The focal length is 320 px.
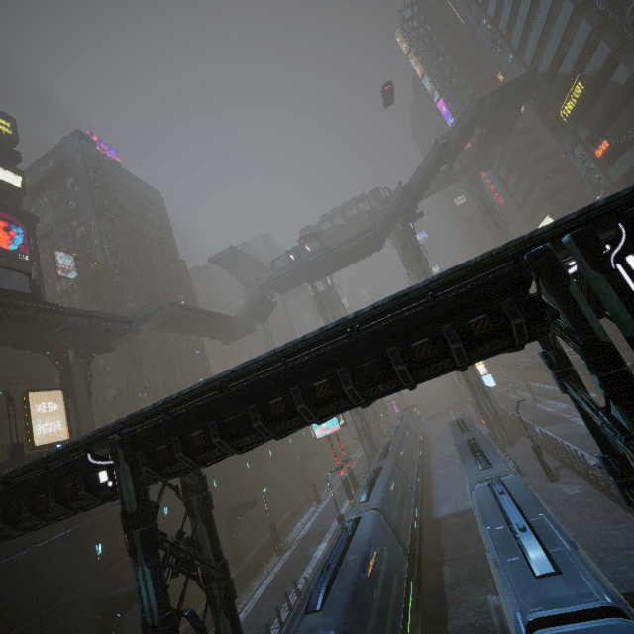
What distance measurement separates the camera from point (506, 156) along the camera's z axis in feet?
188

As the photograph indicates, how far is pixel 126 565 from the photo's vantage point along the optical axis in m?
20.7

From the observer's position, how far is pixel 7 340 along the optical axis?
78.2ft

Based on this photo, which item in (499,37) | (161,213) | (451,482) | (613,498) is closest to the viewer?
(613,498)

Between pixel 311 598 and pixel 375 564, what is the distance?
466 cm

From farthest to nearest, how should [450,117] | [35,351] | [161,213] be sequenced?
[450,117]
[161,213]
[35,351]

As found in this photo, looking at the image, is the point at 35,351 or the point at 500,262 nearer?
the point at 500,262

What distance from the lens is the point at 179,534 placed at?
1130 centimetres

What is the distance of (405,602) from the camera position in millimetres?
13320

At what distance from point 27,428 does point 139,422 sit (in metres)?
16.8

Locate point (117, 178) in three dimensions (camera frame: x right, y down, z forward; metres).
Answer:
(-34.65, -23.99, 55.03)

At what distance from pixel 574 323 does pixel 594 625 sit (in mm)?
5905

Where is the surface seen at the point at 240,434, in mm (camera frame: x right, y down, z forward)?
(-2151, 3289, 8883)

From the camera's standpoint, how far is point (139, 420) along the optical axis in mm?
10000

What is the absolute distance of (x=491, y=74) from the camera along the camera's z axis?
5703 cm

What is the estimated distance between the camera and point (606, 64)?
2997cm

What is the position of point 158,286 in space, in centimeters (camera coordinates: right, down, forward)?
(-2528, -483, 5072)

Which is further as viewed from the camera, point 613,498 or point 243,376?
point 613,498

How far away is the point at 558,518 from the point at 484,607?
673cm

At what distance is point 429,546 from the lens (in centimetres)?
2233

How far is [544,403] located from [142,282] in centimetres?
6037

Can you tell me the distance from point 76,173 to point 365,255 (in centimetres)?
4466

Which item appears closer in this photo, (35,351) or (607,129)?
(35,351)
